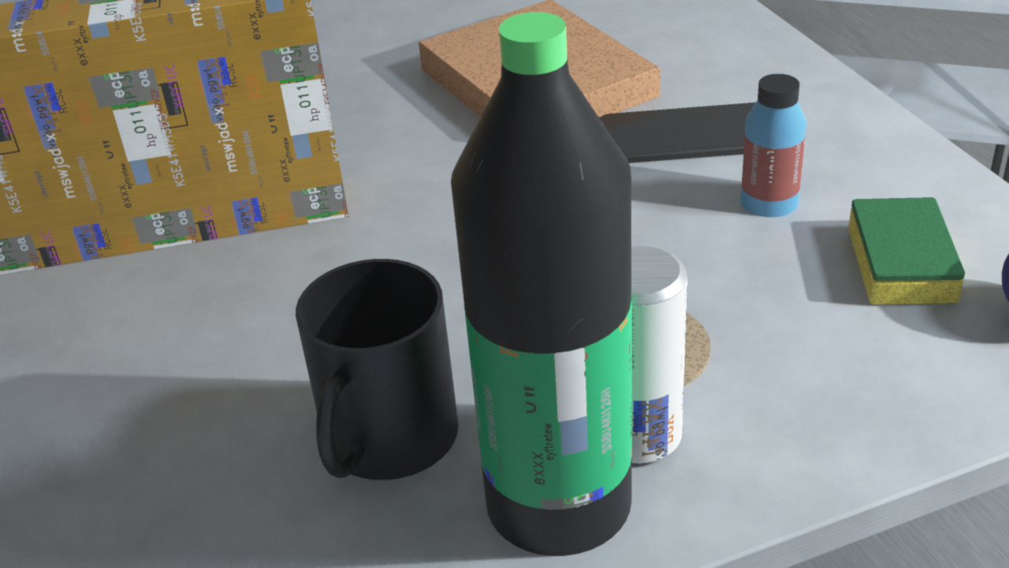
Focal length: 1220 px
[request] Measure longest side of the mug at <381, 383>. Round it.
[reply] 0.14 meters
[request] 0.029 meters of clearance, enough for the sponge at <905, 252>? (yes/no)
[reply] no
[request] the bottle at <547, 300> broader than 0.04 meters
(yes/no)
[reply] yes
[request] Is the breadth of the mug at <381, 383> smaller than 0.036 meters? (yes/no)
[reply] no
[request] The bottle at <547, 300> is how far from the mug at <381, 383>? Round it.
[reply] 0.16 meters
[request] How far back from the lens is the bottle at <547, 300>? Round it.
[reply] 0.59 meters
